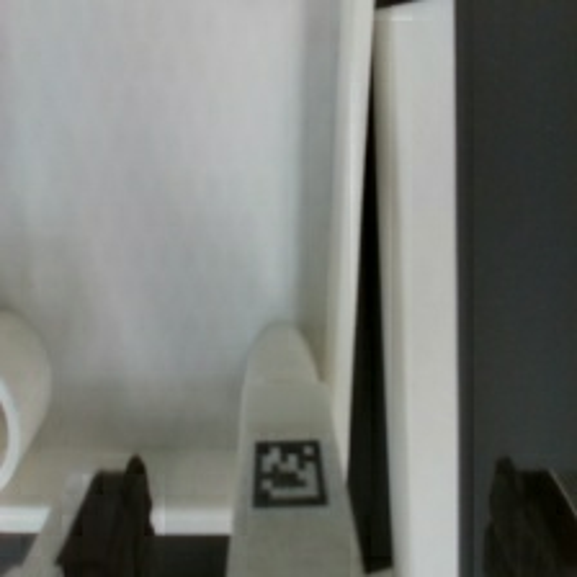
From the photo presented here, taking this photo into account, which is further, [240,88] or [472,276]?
[472,276]

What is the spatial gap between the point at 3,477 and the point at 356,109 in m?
0.150

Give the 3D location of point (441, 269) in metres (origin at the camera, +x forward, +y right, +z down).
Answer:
(0.150, 0.055, -0.003)

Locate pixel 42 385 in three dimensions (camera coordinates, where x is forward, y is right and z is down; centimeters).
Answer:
(16.7, -10.2, 2.3)

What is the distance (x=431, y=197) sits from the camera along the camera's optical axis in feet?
0.476

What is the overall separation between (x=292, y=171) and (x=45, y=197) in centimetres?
9.7

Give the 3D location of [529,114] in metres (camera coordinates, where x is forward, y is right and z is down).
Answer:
(0.174, 0.101, -0.041)

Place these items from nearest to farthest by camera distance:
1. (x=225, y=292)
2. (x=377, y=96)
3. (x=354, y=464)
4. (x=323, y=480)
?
(x=323, y=480) → (x=377, y=96) → (x=225, y=292) → (x=354, y=464)

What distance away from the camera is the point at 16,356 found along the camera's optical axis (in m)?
0.157

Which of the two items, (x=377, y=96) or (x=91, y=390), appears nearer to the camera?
(x=377, y=96)

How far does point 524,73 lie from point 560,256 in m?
0.052

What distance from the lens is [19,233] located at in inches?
6.37

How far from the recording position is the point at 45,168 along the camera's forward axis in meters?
0.158

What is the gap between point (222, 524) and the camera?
0.161 m

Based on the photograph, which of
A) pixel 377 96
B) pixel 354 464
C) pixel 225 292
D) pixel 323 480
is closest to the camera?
pixel 323 480

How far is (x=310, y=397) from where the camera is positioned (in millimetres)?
140

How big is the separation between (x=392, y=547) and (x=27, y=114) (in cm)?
19.3

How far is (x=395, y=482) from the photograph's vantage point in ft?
0.621

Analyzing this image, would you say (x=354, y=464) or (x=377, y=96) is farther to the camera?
(x=354, y=464)

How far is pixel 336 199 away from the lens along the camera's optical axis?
167 millimetres

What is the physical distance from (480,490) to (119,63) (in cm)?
19.8

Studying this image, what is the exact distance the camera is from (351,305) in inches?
5.84

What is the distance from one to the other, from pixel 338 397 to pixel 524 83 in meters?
0.108
